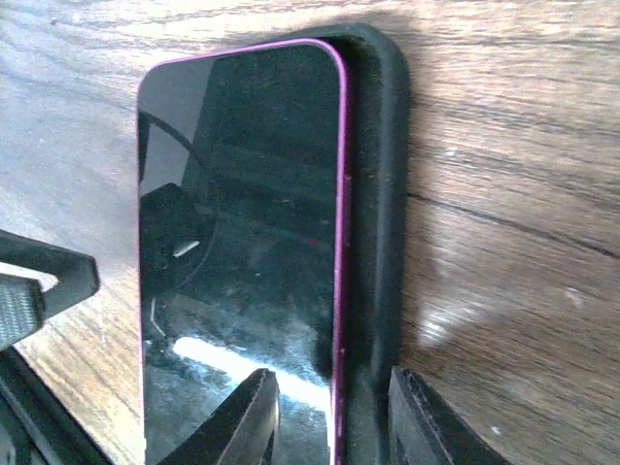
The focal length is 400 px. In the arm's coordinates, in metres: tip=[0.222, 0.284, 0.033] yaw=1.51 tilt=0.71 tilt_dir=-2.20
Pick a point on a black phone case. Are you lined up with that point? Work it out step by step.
Black phone case: at (374, 59)
Spot straight below the gripper: (356, 379)
Gap right in the picture ≈ 0.004 m
Gap up in the picture ≈ 0.078 m
Picture right, in the arm's axes = (cos(yaw), sin(yaw)) = (cos(1.51), sin(1.51)) = (0.061, 0.998)
Picture up, in the arm's axes = (-sin(yaw), cos(yaw)) = (-0.998, 0.061)
Move = gap right × picture right + gap up × picture up = 0.004 × (0.061, 0.998) + 0.078 × (-0.998, 0.061) = (-0.078, 0.009) m
Target = tip + move = (0.222, 0.284) + (-0.078, 0.009) = (0.144, 0.293) m
Length of the move = √((-0.078)² + 0.009²) = 0.079 m
Lined up (within 0.02 m)? 0.079 ≥ 0.02, so no
